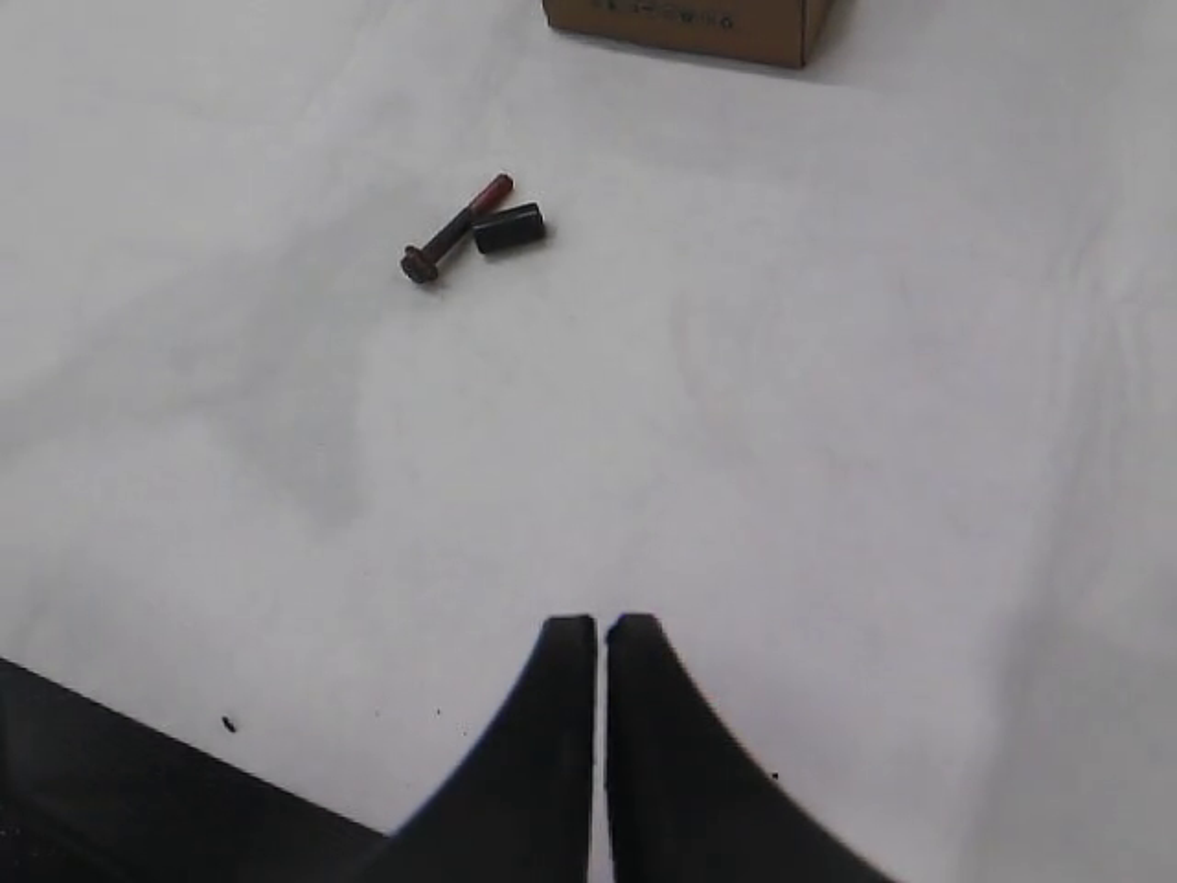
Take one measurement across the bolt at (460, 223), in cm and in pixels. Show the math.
Real span: about 7.4 cm
Endpoints: (408, 276), (507, 177)
Span in pixels = sqrt((507 - 408)^2 + (276 - 177)^2) = 140 px
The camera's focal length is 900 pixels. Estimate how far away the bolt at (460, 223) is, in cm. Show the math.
Distance = focal length * real span / span in pixels = 900 * 7.4 / 140 = 47.6 cm
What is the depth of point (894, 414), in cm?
38.5
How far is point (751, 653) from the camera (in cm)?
35.1
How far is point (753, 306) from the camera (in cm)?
42.1
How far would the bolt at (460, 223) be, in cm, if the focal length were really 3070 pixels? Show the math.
Distance = focal length * real span / span in pixels = 3070 * 7.4 / 140 = 162.3 cm
